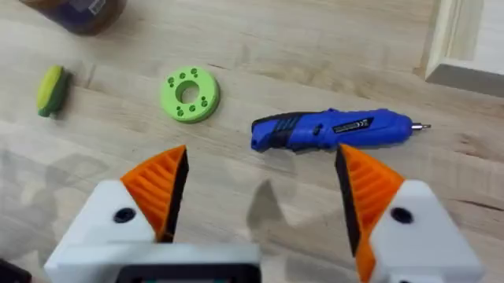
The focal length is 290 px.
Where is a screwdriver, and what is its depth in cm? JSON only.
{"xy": [331, 129], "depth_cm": 36.2}
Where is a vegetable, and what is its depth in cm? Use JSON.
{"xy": [51, 90], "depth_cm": 46.3}
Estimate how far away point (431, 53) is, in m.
0.404
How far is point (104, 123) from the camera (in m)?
0.465
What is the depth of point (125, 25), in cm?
50.9
